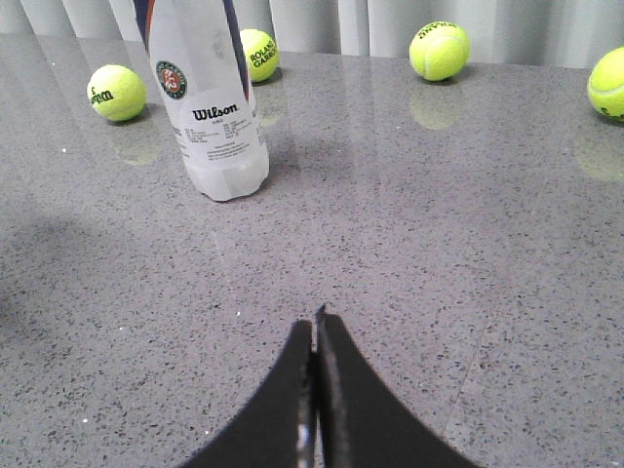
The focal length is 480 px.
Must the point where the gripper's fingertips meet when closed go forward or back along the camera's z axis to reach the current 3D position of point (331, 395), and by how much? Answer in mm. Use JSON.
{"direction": "back", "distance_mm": 33}

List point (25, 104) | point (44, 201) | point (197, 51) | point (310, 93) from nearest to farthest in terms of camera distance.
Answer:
point (197, 51) → point (44, 201) → point (310, 93) → point (25, 104)

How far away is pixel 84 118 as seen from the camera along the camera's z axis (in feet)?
2.009

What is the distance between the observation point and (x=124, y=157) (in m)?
0.520

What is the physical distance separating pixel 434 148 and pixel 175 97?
0.799ft

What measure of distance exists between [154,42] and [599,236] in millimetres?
344

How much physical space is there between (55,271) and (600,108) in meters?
0.502

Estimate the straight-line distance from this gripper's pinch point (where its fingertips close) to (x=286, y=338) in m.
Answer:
0.189

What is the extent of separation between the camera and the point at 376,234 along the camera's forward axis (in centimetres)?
37.1

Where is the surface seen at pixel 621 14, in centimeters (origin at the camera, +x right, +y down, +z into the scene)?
(34.5, -23.0, 53.2)

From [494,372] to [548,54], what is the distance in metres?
0.501

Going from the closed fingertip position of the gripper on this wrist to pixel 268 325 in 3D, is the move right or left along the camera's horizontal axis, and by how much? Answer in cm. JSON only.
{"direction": "left", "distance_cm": 2.9}

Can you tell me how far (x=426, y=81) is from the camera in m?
0.594

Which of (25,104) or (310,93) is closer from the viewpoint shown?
(310,93)

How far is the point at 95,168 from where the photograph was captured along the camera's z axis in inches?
19.99

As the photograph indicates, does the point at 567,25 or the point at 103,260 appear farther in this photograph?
the point at 567,25

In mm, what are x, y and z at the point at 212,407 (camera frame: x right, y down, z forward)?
(-54, 103, 269)

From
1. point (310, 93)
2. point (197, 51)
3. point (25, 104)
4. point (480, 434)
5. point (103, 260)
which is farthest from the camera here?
point (25, 104)

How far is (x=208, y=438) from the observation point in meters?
0.255

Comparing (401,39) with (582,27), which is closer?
(582,27)

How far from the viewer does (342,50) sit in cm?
72.7

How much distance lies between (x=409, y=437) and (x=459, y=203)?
13.57 inches

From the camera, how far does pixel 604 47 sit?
1.833 ft

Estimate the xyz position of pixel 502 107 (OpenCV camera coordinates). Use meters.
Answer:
(0.207, -0.123, 0.515)

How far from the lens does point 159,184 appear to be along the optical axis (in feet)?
1.538

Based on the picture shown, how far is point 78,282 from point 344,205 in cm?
21.7

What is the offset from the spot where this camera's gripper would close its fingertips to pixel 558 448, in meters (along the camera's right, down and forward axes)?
(0.116, 0.075, 0.114)
